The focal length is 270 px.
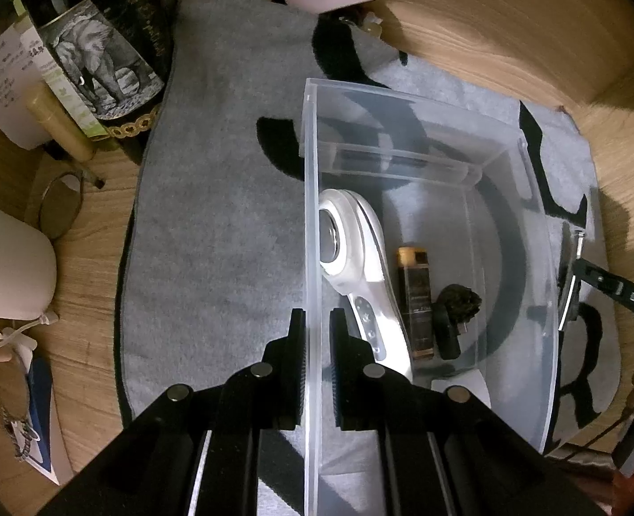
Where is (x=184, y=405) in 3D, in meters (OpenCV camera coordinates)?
(-0.037, 0.042, 0.062)

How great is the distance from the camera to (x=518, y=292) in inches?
6.29

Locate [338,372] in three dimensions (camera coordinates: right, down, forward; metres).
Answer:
(0.007, 0.037, 0.082)

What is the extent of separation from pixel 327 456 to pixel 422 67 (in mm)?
351

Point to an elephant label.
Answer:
(99,63)

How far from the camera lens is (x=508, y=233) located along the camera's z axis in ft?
0.560

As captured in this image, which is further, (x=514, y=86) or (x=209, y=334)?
(x=514, y=86)

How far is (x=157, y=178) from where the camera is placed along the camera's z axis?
0.171 meters

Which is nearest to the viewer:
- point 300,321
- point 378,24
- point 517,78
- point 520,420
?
point 300,321

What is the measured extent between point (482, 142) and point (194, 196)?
21.8 centimetres

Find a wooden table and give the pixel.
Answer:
[499,27]

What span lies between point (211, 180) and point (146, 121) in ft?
0.218

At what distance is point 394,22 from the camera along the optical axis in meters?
0.214

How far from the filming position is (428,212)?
0.202 metres

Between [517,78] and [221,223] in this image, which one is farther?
[517,78]

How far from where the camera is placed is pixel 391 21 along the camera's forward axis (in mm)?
213

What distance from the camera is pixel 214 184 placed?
0.183m

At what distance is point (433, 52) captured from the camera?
0.818 ft

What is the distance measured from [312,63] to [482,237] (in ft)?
0.659

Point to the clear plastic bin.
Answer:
(539, 246)
